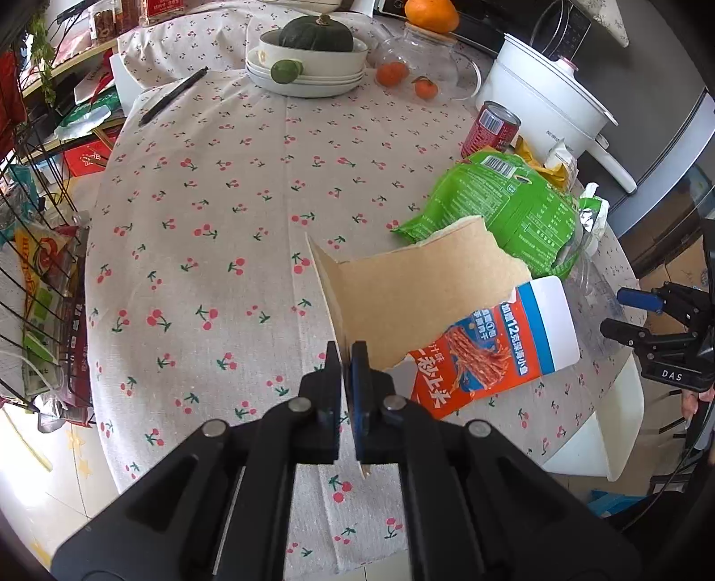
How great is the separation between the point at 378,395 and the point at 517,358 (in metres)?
0.123

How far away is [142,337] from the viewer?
0.128 metres

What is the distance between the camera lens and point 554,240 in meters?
0.180

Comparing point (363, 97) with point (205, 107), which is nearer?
point (205, 107)

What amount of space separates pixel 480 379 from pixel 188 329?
186 mm

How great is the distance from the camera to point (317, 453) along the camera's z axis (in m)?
0.066

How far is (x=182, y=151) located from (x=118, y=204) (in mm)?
80

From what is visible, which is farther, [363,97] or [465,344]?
[363,97]

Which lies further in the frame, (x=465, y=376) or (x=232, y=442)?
(x=465, y=376)

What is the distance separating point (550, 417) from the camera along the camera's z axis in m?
0.179

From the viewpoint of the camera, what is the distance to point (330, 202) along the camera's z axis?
217 millimetres

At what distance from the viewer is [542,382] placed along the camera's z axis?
0.631 ft

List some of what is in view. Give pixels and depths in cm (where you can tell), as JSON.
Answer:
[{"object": "squash", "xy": [317, 35]}, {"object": "torn cardboard snack box", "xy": [425, 290], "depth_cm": 18.4}, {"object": "pen", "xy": [172, 96], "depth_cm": 22.8}]

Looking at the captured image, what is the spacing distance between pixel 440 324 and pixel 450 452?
11.9cm

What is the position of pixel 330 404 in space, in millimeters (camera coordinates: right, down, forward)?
(-8, 36, 81)

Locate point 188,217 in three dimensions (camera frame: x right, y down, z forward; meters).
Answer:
(-0.127, -0.054, 0.173)

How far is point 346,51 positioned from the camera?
0.252m

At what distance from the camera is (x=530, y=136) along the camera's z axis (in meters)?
0.306
